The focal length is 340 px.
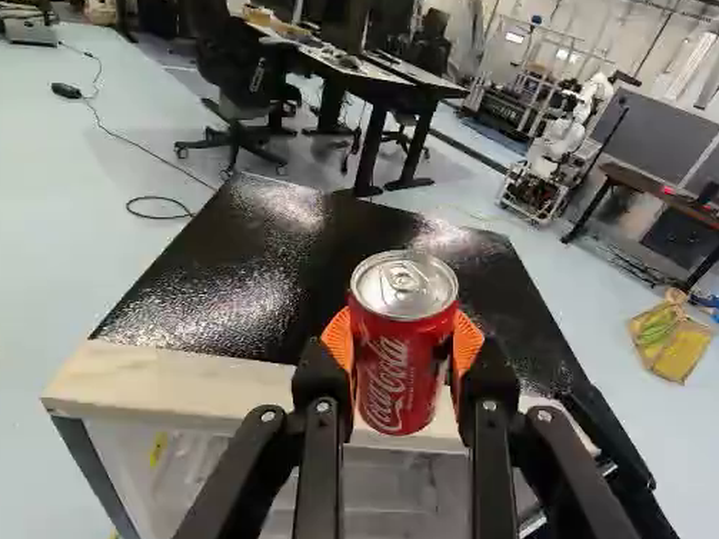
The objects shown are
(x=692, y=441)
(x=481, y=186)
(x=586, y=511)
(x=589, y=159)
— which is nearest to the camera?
(x=586, y=511)

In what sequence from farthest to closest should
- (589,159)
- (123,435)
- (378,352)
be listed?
1. (589,159)
2. (123,435)
3. (378,352)

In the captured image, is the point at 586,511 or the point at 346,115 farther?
the point at 346,115

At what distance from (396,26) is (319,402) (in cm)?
262.5

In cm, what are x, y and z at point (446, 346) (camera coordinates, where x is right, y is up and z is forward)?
(3.6, -3.2, 13.8)

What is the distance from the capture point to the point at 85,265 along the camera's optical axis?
1.367 metres

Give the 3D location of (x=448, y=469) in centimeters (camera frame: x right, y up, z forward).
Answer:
(15.3, -34.5, 57.3)

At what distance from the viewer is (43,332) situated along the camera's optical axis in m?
1.121

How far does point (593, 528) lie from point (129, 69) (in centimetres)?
417.2

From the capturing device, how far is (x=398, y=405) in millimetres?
145

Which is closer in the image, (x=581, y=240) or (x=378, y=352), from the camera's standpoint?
(x=378, y=352)

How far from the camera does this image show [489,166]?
3645 mm

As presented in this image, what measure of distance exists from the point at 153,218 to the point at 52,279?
18.93 inches

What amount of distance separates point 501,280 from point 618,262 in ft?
9.427

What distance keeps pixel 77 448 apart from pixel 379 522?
629 millimetres

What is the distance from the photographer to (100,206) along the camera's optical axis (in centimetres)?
164.7

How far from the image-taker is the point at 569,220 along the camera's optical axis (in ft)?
9.368

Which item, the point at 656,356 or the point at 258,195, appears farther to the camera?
the point at 656,356

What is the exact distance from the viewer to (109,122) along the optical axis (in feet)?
7.589

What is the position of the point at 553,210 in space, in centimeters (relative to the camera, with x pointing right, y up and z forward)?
(151.2, 45.6, 249.5)

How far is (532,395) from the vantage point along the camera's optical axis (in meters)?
0.319

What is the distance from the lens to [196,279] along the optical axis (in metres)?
0.353

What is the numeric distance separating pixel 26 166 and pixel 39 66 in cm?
166.6
